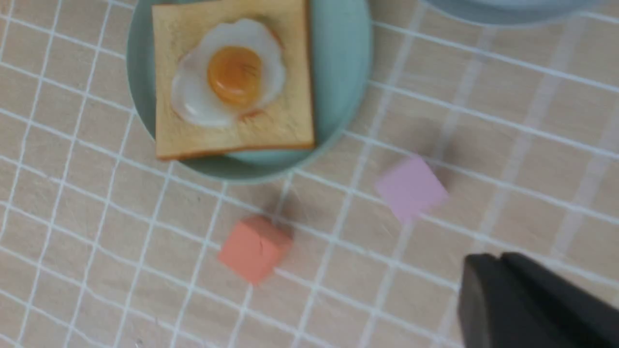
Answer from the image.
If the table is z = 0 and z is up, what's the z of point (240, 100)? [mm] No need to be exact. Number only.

33

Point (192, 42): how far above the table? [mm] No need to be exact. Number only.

30

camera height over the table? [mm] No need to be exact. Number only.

318

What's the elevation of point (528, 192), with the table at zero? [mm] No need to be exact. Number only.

0

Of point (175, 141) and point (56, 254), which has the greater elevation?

point (175, 141)

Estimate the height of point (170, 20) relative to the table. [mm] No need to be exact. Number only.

31

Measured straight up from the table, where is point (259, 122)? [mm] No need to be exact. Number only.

27

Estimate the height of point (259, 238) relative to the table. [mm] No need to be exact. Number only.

35

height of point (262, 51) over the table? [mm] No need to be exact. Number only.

30

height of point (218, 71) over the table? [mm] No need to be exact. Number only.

37

